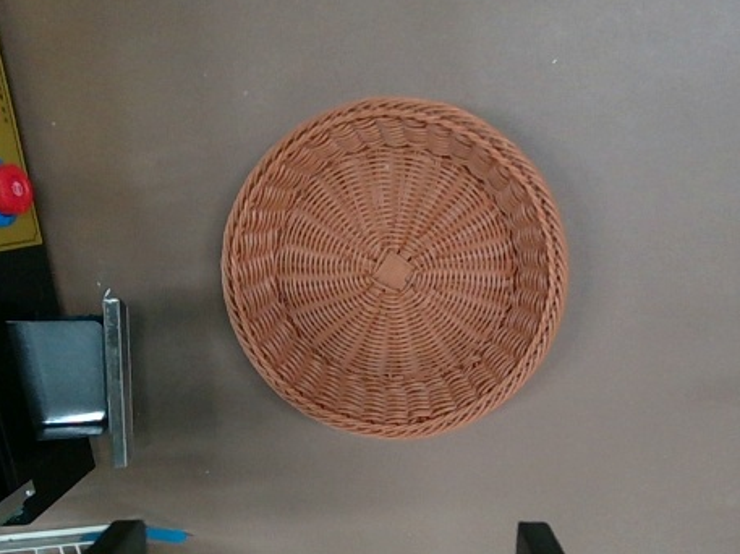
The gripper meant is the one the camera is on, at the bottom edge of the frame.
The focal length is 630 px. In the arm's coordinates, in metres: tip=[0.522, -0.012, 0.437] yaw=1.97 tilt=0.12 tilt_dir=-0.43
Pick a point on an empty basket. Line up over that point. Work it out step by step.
Empty basket: at (395, 268)
Spot straight below the gripper: (408, 274)
Offset right in the image: about -0.012 m
Offset up in the image: about 0.006 m
Image right, in the arm's axes = (cos(yaw), sin(yaw)) = (cos(1.97), sin(1.97)) = (-0.389, 0.921)
Image up, in the arm's axes = (-sin(yaw), cos(yaw)) = (-0.921, -0.389)
Move = offset right * image right + offset up * image up = -0.012 * (-0.389, 0.921) + 0.006 * (-0.921, -0.389) = (-0.001, -0.013) m
Target = tip + move = (0.522, -0.012) + (-0.001, -0.013) = (0.521, -0.025) m
Distance to move = sqrt((-0.001)^2 + (-0.013)^2) = 0.013 m
Already lined up (within 0.02 m)? 0.013 < 0.02, so yes
